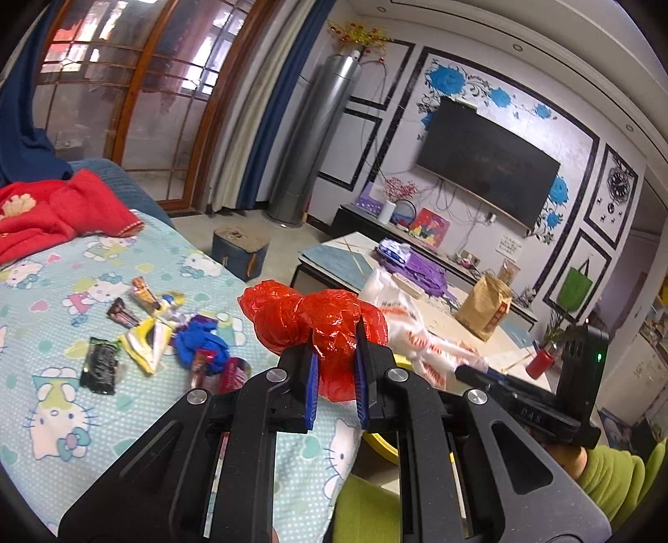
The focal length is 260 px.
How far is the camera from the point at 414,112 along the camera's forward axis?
6.660 feet

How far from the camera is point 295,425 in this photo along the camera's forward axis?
0.064 m

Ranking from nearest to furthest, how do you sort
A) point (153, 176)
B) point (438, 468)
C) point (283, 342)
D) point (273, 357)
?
1. point (438, 468)
2. point (283, 342)
3. point (273, 357)
4. point (153, 176)

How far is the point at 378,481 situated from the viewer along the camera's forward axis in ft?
1.246

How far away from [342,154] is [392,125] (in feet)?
1.899

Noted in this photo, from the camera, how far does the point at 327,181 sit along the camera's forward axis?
8.354 feet

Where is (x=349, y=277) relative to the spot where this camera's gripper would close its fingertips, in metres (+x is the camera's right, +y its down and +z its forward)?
(0.061, 0.009, 0.853)

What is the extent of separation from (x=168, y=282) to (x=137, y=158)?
5.512ft

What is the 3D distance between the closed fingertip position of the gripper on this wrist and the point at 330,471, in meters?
0.198

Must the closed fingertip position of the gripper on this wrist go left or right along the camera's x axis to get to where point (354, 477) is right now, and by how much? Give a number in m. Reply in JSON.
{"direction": "right", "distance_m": 0.032}

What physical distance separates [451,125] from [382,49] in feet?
3.768

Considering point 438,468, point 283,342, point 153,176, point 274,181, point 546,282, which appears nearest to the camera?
point 438,468

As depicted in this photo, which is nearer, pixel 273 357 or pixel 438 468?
pixel 438 468

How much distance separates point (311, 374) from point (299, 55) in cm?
237.0

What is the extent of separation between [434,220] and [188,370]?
7.421ft

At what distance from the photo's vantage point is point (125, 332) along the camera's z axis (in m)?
0.239

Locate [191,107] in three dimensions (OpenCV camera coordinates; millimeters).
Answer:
(-1089, -1214, 1468)

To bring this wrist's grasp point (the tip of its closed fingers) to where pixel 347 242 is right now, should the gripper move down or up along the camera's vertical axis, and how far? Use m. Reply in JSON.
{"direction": "up", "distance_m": 0.163}

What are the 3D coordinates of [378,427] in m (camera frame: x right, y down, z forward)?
(0.014, 0.048, 0.066)

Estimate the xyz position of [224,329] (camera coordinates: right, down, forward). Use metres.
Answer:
(-0.156, 0.090, 0.337)

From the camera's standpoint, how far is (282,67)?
159.4 cm

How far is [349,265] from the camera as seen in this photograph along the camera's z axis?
1.083m

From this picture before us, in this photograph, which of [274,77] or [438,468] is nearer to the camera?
[438,468]

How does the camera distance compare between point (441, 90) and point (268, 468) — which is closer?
point (268, 468)

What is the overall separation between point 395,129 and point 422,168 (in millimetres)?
471

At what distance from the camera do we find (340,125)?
2.300 meters

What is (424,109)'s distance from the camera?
77.95 inches
